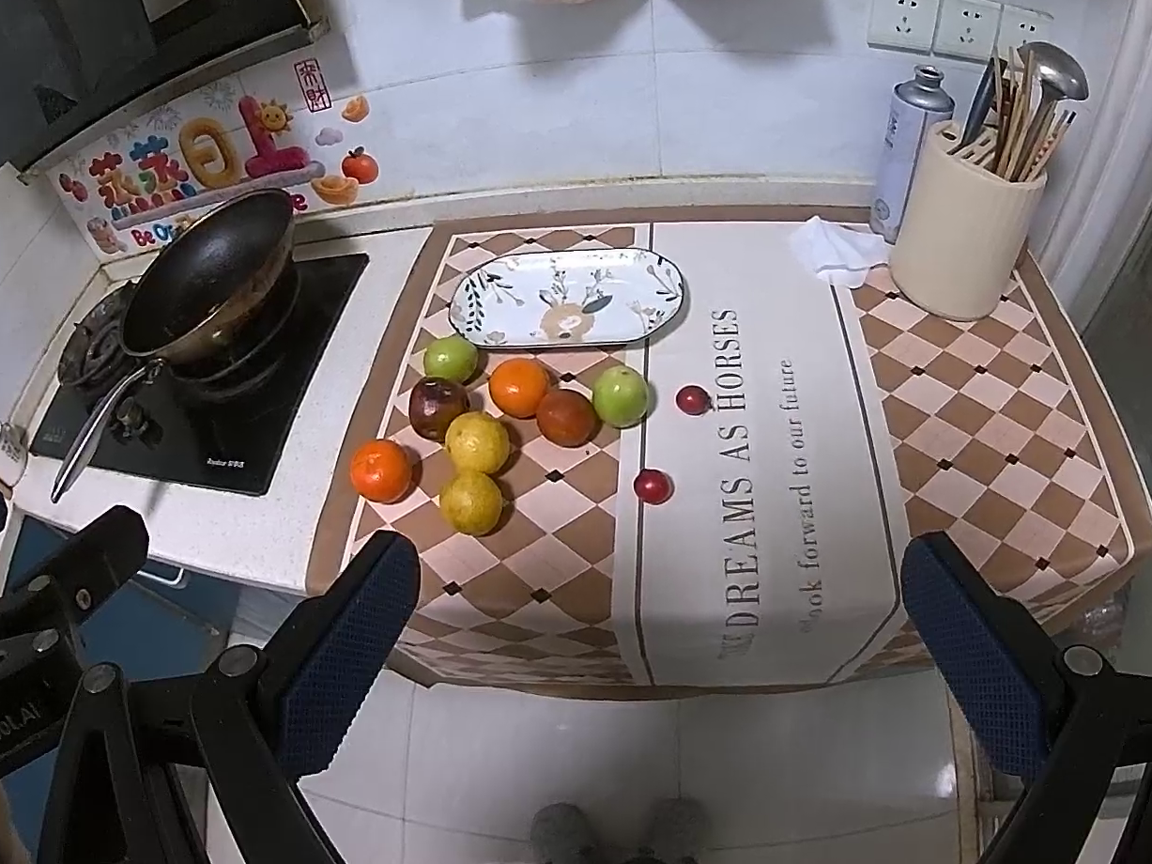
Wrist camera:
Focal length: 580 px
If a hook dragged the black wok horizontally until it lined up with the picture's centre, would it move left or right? right
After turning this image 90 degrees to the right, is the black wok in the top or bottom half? top
